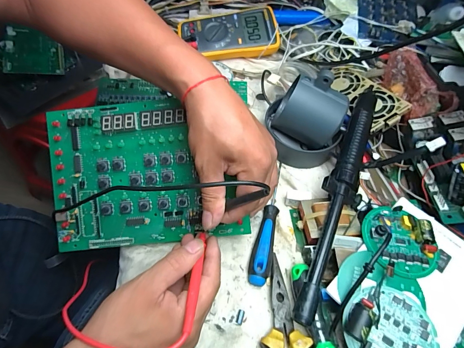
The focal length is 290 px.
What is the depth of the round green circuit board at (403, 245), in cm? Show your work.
Edges: (363, 242), (436, 242)
True size across the line of sight: about 7.3 cm
Size in the image = 436 - 363 = 73 px
Distance from the camera = focal length * true size / size in the image = 290 * 7.3 / 73 = 29.0 cm
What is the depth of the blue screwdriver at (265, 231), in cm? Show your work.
Edges: (277, 186), (260, 287)
True size across the line of sight: about 12.5 cm
Size in the image = sqrt((277 - 260)^2 + (287 - 186)^2) = 102 px
Distance from the camera = focal length * true size / size in the image = 290 * 12.5 / 102 = 35.5 cm
